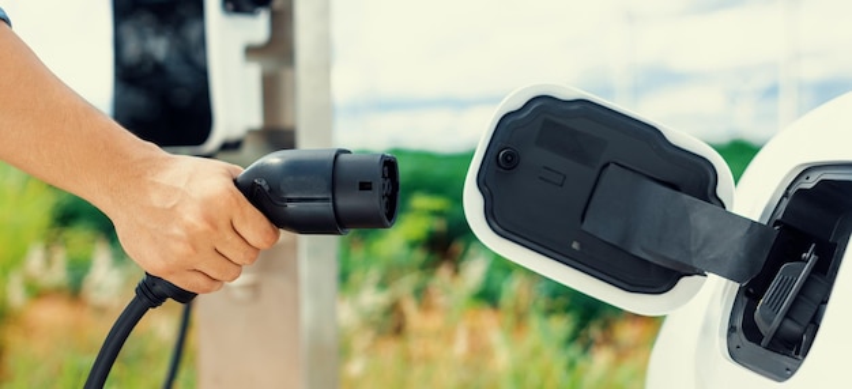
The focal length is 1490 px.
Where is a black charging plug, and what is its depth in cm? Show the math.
Pixel: (323, 189)
Edges: (237, 185), (398, 193)
Size in the image = sqrt((398 - 237)^2 + (193 - 185)^2) = 161 px
True size ≈ 11.5 cm
Distance = focal length * true size / size in the image = 1490 * 11.5 / 161 = 106.4 cm
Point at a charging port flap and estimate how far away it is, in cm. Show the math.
Pixel: (576, 176)
Edges: (478, 148), (758, 263)
Size in the image = sqrt((758 - 478)^2 + (263 - 148)^2) = 303 px
True size ≈ 19.9 cm
Distance = focal length * true size / size in the image = 1490 * 19.9 / 303 = 97.9 cm
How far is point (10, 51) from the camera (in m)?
1.080
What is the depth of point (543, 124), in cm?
97.7
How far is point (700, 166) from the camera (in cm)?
96.8
